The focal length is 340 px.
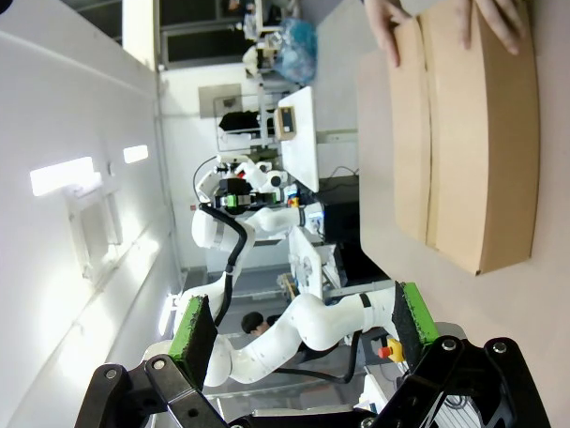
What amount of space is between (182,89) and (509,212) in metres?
6.297

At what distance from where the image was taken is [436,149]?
0.448 meters

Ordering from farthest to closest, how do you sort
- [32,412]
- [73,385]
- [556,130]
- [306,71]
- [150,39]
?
1. [150,39]
2. [306,71]
3. [73,385]
4. [32,412]
5. [556,130]

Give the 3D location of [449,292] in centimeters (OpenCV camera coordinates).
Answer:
(32.4, 15.4, 61.0)

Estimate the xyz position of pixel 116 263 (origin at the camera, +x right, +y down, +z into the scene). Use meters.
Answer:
(-1.730, 0.501, 3.207)

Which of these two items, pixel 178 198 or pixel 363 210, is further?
pixel 178 198

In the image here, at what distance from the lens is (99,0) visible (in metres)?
4.943

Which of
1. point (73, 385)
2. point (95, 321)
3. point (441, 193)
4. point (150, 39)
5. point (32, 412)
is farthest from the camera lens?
point (150, 39)

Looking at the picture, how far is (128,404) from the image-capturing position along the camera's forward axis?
0.301ft

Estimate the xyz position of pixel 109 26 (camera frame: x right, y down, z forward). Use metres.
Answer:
(-3.298, -3.510, 5.148)

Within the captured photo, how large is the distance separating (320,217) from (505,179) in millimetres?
1672

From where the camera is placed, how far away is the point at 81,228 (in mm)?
2512

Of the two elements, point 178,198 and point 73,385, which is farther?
point 178,198

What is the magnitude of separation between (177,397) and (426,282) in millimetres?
717

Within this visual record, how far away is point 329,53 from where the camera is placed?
139.60 inches

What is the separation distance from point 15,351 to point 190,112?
522.7cm

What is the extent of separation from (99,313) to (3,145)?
5.485ft

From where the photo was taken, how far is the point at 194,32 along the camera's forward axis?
18.666 feet

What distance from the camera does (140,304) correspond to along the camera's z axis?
3731 mm

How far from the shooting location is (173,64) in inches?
226.13

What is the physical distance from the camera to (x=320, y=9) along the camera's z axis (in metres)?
3.631

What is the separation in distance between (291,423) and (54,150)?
2.805m

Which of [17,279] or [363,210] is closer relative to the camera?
[363,210]
